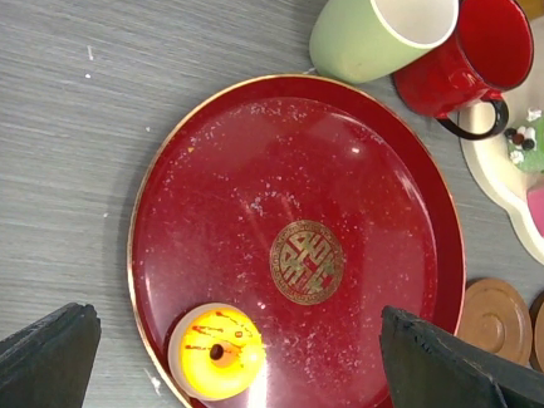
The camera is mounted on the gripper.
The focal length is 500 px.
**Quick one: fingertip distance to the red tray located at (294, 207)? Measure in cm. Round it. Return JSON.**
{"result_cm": 27}

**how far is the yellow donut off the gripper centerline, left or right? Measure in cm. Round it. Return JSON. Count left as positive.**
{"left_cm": 2}

